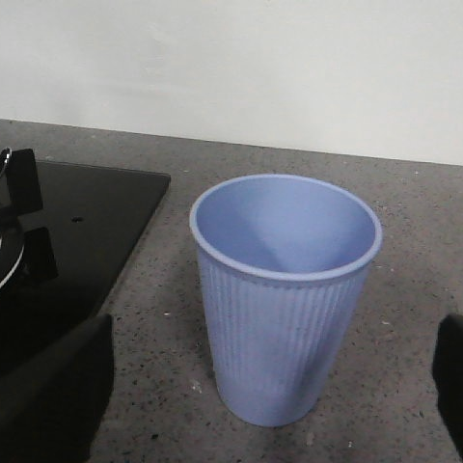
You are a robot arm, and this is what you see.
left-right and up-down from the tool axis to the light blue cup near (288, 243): right 0.5 centimetres; down 2.9 centimetres
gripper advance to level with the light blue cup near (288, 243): 13.5 centimetres
